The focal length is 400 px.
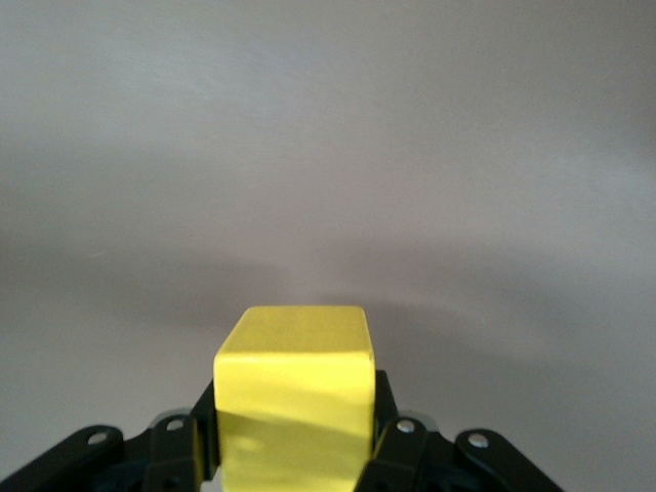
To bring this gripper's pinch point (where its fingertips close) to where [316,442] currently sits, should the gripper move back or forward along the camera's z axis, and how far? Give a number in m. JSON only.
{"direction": "back", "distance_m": 0.041}

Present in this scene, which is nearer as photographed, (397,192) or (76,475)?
(76,475)

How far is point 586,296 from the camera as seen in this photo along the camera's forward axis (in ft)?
0.817

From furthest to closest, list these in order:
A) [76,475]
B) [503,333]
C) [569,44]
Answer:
1. [503,333]
2. [569,44]
3. [76,475]

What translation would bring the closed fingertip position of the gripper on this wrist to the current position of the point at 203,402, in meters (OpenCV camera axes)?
(-0.031, -0.009, -0.033)

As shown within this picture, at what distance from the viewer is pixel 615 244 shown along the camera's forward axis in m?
0.241

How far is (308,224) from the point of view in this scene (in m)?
0.254

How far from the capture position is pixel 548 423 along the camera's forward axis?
0.268m

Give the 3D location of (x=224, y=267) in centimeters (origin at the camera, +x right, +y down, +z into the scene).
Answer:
(-7.0, 1.3, 26.3)

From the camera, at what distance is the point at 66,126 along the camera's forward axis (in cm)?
25.2

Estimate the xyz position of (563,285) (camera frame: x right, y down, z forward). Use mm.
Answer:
(147, 24, 249)

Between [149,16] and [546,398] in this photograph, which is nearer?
[149,16]

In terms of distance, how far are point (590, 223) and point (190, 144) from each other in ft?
0.829

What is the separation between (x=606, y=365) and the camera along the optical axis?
0.843 ft

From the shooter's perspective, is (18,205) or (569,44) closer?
(569,44)

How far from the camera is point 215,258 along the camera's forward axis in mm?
263

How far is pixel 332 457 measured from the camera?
123 mm

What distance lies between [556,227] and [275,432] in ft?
0.684

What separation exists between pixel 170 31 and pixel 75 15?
6.0cm

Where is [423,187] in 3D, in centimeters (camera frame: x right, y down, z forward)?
(5.7, -3.7, 24.3)

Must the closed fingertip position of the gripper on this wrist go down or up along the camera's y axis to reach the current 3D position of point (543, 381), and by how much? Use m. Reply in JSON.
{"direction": "down", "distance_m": 0.030}

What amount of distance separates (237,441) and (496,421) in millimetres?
214

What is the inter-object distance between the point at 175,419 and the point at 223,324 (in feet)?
0.507

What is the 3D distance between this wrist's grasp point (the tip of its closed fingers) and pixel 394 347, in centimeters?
11.5

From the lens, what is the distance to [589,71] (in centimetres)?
22.3

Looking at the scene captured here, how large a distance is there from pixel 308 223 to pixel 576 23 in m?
0.190

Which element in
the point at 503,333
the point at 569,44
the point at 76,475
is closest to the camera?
the point at 76,475
